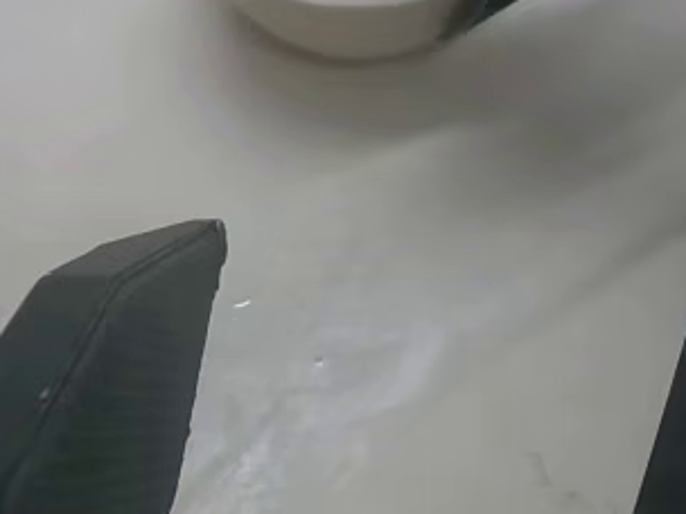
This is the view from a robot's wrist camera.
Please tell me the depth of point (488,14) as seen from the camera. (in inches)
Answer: Looks like 13.7 inches.
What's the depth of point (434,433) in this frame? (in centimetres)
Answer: Roughly 29.4 centimetres.
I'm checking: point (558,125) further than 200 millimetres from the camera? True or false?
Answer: True
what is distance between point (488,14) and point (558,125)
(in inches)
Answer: Roughly 2.1 inches.
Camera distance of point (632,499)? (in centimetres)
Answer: It's roughly 28.2 centimetres from the lens.
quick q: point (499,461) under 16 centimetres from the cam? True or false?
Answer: False
